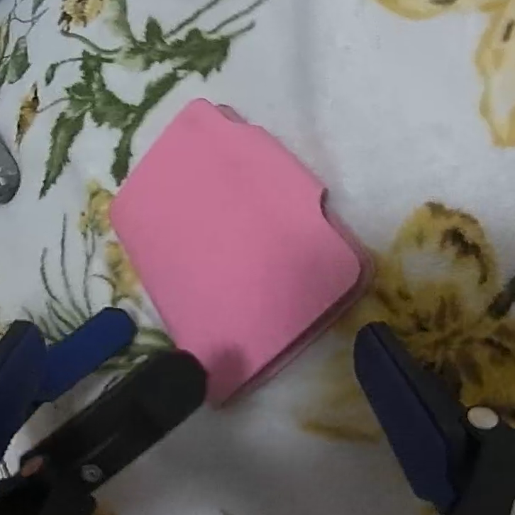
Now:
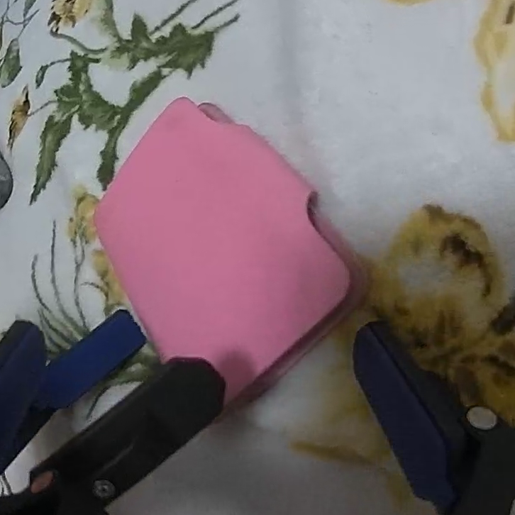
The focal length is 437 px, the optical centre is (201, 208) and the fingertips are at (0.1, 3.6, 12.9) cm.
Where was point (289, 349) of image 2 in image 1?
[296, 338]
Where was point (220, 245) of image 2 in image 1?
[235, 237]
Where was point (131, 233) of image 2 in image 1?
[147, 226]
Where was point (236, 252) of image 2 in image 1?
[251, 244]
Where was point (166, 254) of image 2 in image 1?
[182, 245]
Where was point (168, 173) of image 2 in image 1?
[186, 169]
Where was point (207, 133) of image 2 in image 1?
[223, 133]
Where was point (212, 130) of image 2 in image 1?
[228, 129]
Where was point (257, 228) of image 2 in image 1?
[271, 223]
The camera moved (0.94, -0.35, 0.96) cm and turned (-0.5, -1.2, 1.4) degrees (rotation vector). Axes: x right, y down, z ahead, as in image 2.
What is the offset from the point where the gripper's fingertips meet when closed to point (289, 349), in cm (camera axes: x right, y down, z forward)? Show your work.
Same point in image 1: (296, 338)
Lens distortion: too large to triangulate
Depth by eye: about 11.6 cm
Right of the camera: about 2.4 cm
Down from the camera: about 4.0 cm
Offset = (right, down, depth) - fingertips = (2.4, 4.0, 11.6) - (0.1, 3.6, 12.9) = (2.3, 0.4, -1.3) cm
Between the fingers? maybe
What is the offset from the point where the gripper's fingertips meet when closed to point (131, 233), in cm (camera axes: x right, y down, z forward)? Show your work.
Same point in image 1: (147, 226)
Lens distortion: small
With the camera's turn undone = (147, 226) rotated by (0.5, 1.2, -1.4) degrees = (157, 223)
Disparity in x = 157 - 131 = 26 px
Pixels from centre = 157 - 201 = -44 px
Depth = (focal length * move right - pixels from centre * move ahead) / disparity = (437 * 0.94 - (-44) * 0.96) / 26 = (410.78 - (-42.24)) / 26 = 453.02 / 26 = 17.4 cm
Right of the camera = (x - centre x) * depth / focal length = (131 - 201) * 17.4 / 437 = -2.8 cm
Down from the camera = (y - centre y) * depth / focal length = (233 - 208) * 17.4 / 437 = 1.0 cm
Offset = (right, down, depth) - fingertips = (-2.8, 1.0, 17.4) - (0.1, 3.6, 12.9) = (-2.9, -2.6, 4.5) cm
Between the fingers? no
